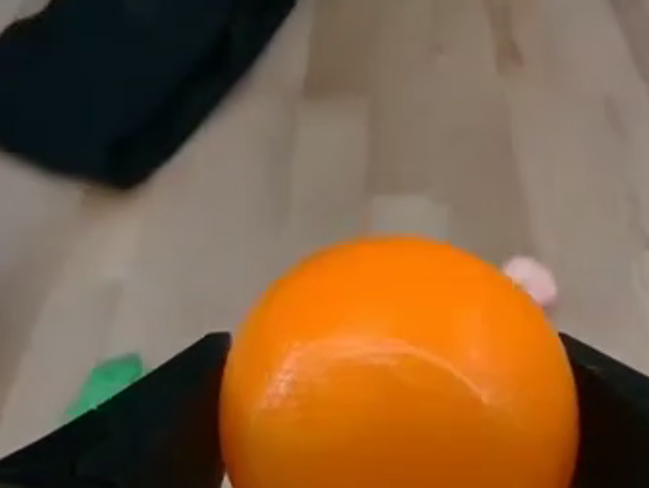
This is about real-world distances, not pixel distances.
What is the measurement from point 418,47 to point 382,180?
0.141 metres

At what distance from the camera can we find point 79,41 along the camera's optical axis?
499 millimetres

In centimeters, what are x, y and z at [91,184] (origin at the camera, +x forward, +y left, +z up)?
(42.0, 15.6, 4.0)

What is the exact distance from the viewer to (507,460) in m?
0.074

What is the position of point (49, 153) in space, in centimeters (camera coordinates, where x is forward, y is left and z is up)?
(42.7, 18.7, 6.1)

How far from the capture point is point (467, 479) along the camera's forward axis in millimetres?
74

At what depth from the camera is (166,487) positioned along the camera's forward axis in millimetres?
75

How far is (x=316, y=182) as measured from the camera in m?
0.397

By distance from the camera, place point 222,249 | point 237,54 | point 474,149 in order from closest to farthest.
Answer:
point 222,249 < point 474,149 < point 237,54

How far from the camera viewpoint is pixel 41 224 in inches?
15.78

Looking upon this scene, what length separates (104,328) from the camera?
34.3cm

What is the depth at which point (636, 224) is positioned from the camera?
13.66 inches

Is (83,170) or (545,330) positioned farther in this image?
(83,170)

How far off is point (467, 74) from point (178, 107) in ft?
0.679

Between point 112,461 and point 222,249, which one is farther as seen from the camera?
point 222,249

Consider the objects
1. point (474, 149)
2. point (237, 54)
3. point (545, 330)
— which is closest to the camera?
point (545, 330)

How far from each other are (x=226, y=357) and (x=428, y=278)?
0.035m

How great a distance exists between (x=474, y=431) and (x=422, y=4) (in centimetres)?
49.0

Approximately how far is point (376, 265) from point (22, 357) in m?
0.309

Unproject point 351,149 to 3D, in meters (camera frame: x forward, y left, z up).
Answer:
(0.412, -0.018, 0.062)

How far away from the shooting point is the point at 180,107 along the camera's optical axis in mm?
445

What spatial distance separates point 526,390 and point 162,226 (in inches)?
13.25

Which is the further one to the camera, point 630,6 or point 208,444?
point 630,6
